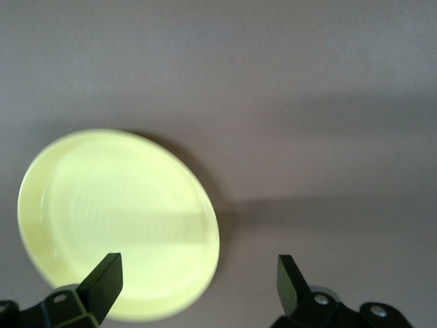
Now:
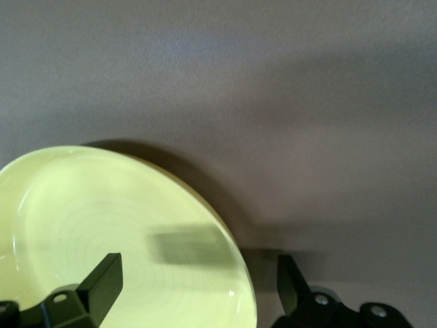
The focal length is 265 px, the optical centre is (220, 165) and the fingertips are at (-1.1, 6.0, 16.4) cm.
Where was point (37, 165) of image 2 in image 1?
[66, 149]
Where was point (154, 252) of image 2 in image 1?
[151, 218]
